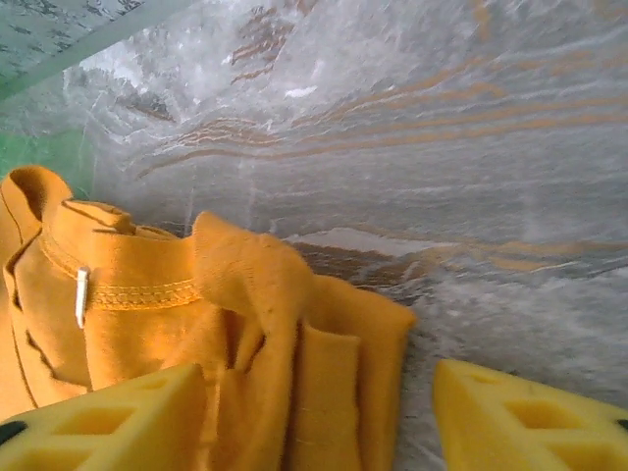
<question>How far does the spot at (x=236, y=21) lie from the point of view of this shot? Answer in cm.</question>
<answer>about 16.3 centimeters</answer>
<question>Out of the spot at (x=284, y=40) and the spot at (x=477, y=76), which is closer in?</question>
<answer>the spot at (x=477, y=76)</answer>
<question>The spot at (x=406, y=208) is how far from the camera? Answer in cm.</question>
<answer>about 10.9 centimeters</answer>
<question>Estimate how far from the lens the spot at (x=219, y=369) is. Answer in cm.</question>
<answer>about 9.4 centimeters</answer>
